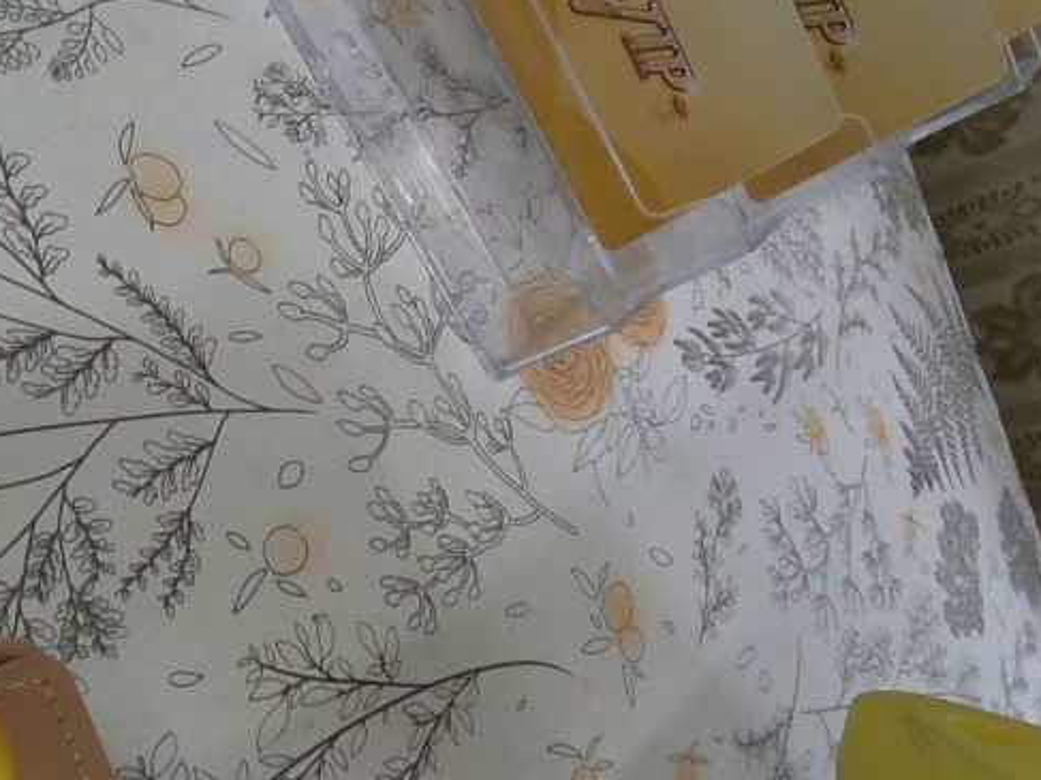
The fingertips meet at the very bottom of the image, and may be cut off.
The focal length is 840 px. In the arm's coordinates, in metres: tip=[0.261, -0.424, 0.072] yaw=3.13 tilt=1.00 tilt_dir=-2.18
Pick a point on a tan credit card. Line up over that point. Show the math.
Tan credit card: at (659, 52)
Where the gripper would land: (206, 737)
Error right in the image: about 0.063 m
Error up in the image: about 0.132 m
Image right, in the arm's axes = (cos(yaw), sin(yaw)) = (cos(3.13), sin(3.13)) = (-1.000, 0.012)
Image up, in the arm's axes = (-sin(yaw), cos(yaw)) = (-0.012, -1.000)
Move = error right * image right + error up * image up = 0.063 * (-1.000, 0.012) + 0.132 * (-0.012, -1.000) = (-0.065, -0.131) m
Target = tip + move = (0.261, -0.424) + (-0.065, -0.131) = (0.196, -0.555) m
Length of the move = sqrt((-0.065)^2 + (-0.131)^2) = 0.146 m
Lined up before moving (within 0.02 m)? 0.146 >= 0.02, so no
